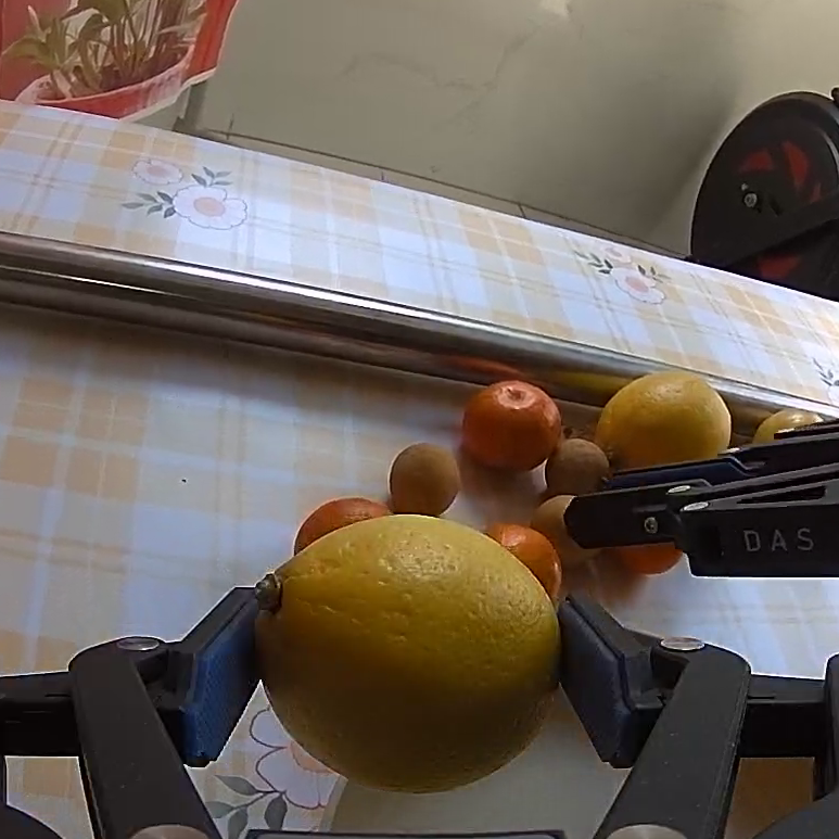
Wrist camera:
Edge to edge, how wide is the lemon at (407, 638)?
I'd say 49 mm.

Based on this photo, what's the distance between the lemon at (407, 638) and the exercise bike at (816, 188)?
My estimate is 1339 mm.

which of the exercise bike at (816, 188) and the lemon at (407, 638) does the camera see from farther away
The exercise bike sits farther back.

